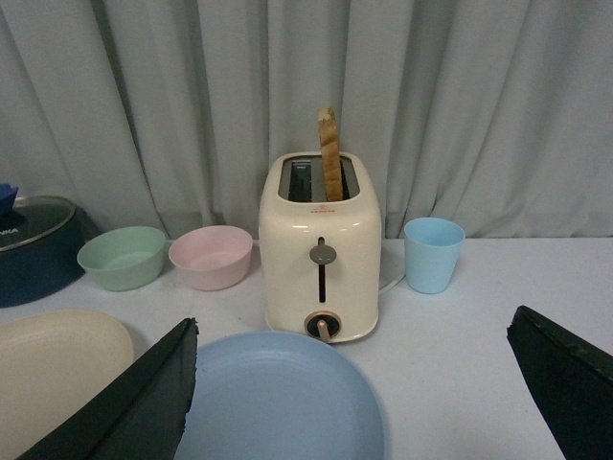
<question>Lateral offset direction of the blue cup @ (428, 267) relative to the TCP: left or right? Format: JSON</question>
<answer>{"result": "right"}</answer>
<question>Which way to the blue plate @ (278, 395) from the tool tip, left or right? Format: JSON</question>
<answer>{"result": "left"}</answer>
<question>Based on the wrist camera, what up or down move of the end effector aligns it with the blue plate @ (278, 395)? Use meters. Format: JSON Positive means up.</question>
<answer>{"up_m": -0.255}</answer>
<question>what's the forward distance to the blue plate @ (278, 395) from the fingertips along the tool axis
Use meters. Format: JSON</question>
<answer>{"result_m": 0.169}</answer>
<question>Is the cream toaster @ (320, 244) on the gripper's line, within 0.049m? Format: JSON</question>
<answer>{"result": false}</answer>
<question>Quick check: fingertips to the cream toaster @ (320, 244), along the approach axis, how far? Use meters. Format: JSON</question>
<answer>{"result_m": 0.225}</answer>
